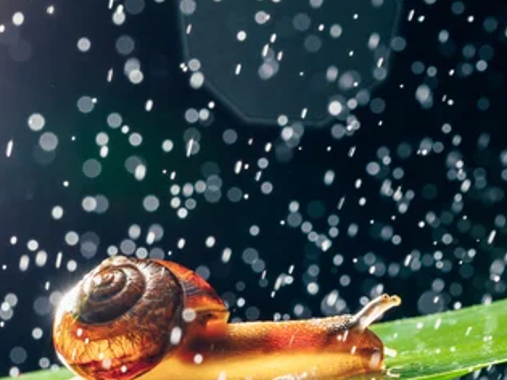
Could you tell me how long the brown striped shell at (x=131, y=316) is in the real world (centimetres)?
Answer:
~1.9 centimetres
